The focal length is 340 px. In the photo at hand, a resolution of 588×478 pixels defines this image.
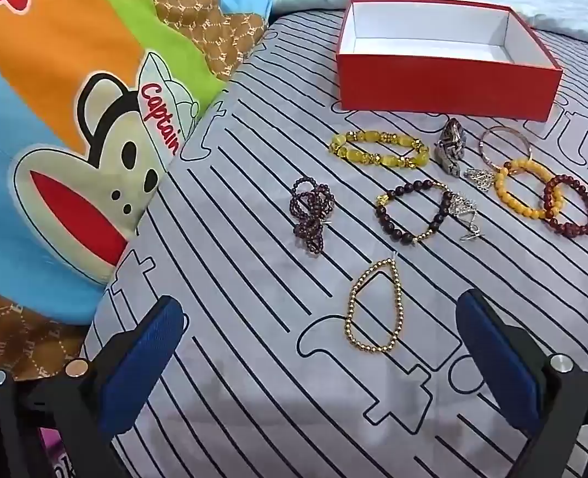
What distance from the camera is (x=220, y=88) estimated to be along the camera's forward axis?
1.313ft

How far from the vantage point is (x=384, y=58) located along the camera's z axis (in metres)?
0.259

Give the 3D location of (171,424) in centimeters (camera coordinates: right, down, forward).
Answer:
(-8.2, 12.4, 18.9)

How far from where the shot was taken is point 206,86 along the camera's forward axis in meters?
0.376

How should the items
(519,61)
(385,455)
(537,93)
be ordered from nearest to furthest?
(385,455), (537,93), (519,61)

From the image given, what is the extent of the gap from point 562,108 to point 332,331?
1.141 ft

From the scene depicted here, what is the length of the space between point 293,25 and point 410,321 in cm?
47.8

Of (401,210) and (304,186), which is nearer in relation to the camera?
(401,210)

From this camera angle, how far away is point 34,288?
20.7cm

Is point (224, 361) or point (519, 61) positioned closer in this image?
point (224, 361)

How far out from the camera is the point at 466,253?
0.219 m

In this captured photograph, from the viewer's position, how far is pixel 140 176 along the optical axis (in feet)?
0.957

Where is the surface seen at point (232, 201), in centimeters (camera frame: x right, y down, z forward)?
(-5.3, -3.2, 28.3)

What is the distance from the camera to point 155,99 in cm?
29.6

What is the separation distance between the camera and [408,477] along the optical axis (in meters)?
0.151

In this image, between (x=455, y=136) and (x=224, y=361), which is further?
(x=455, y=136)

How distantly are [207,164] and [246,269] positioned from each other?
0.126 m

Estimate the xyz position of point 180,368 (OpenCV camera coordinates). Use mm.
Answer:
(-78, 90, 211)

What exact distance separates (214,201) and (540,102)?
13.00 inches

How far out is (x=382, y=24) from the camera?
1.242 feet

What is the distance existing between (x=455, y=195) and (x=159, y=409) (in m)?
0.271

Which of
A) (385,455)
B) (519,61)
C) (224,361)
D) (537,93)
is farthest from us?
(519,61)

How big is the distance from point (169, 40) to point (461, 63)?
1.032 ft
